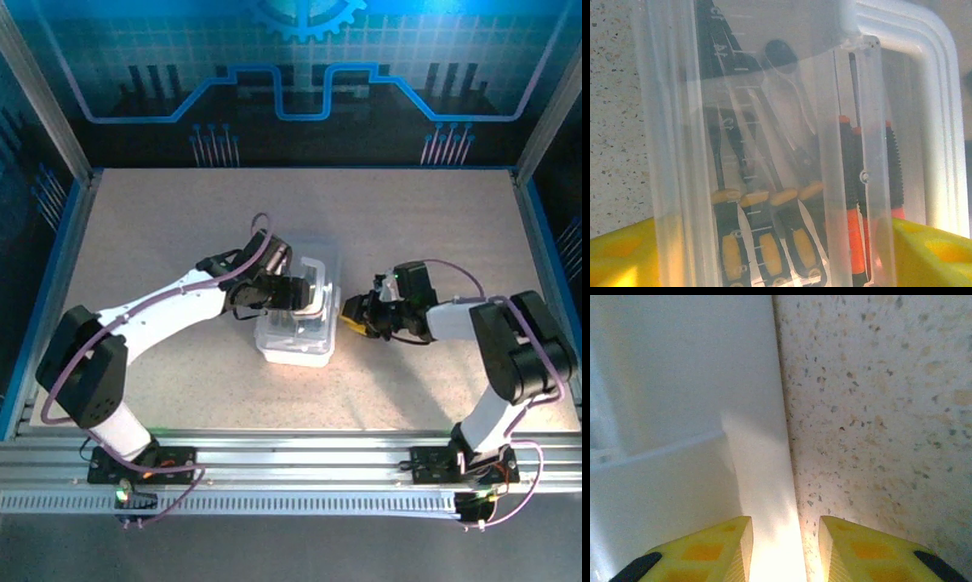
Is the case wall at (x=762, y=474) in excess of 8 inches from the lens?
no

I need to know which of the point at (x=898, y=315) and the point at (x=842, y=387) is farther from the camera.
point at (x=842, y=387)

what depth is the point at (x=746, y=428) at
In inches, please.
3.9

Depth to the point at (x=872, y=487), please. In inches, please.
3.3

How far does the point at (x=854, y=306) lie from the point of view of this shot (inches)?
2.8

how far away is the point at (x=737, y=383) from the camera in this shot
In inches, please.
3.7

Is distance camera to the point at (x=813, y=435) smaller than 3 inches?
no

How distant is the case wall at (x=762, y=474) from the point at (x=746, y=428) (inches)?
0.9

